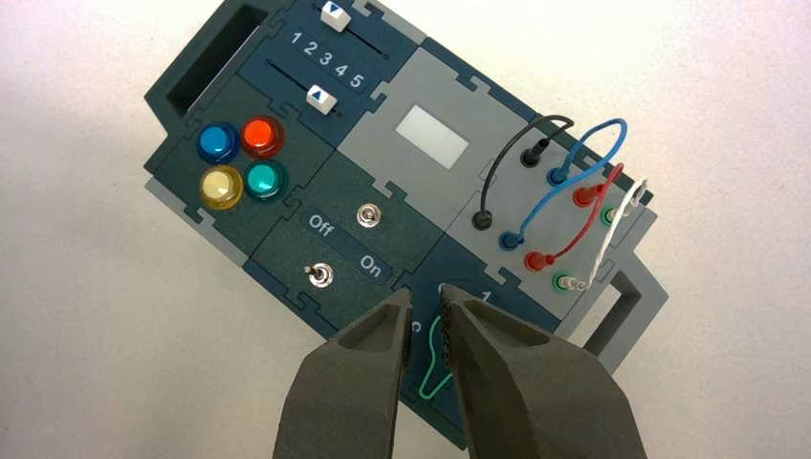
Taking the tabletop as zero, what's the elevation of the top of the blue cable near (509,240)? 11.3 cm
